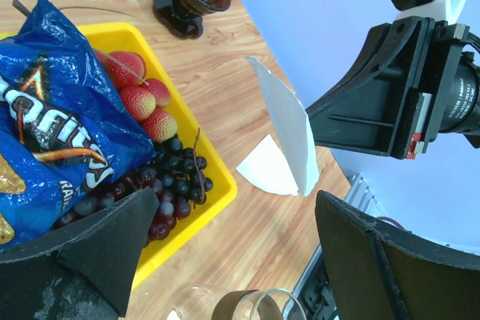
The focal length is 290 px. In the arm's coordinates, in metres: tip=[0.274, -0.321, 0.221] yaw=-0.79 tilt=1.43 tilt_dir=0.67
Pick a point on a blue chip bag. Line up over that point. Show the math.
Blue chip bag: at (32, 93)
Spot straight below the gripper: (106, 257)
Offset right in the picture ~ -0.105 m
Offset up in the picture ~ 0.097 m
Picture right, in the arm's axes = (cos(yaw), sin(yaw)) = (cos(-0.79), sin(-0.79)) = (0.704, -0.710)
Picture up, in the arm's axes = (-sin(yaw), cos(yaw)) = (0.710, 0.704)
Move = offset right * picture right + offset up * picture up = -0.105 * (0.704, -0.710) + 0.097 * (0.710, 0.704) = (-0.005, 0.143) m
New position = tip + move = (0.274, -0.321) + (-0.005, 0.143) = (0.269, -0.178) m
Length of the move = sqrt((-0.005)**2 + 0.143**2) = 0.143 m
Lined up before moving (within 0.02 m)? 0.143 >= 0.02, so no
